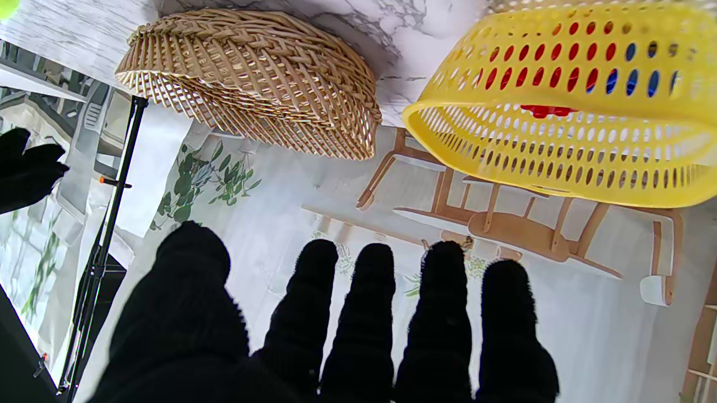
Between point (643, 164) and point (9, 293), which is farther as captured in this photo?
point (9, 293)

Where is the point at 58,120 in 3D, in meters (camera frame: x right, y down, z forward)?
(-1.602, -0.433, 1.754)

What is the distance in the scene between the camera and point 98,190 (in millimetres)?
1311

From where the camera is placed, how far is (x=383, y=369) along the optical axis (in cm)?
10.5

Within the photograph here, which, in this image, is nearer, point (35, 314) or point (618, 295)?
point (618, 295)

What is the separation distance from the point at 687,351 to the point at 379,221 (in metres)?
0.569

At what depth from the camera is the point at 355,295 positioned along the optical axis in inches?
4.95

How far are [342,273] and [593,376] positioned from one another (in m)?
0.476

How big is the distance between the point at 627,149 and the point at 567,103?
15.2 cm

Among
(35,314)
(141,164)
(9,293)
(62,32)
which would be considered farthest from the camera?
(9,293)

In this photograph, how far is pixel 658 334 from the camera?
1.869 feet

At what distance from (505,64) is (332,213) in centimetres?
65.1

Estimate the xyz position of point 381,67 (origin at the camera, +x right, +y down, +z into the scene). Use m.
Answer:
(0.020, -0.121, 0.312)

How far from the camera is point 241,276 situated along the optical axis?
0.844 m

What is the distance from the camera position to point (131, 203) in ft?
4.105

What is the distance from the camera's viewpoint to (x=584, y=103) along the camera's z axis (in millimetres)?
142

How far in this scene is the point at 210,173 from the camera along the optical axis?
3.316 ft

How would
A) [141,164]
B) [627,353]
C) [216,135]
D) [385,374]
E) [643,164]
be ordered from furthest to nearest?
[141,164] → [216,135] → [627,353] → [643,164] → [385,374]

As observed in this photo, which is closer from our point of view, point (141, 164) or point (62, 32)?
point (62, 32)

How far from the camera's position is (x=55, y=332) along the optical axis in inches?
52.68

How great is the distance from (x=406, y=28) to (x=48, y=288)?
1.907 meters

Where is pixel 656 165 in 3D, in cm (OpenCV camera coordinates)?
(20.3, -2.4, 23.7)

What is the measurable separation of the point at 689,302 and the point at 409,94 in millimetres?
620
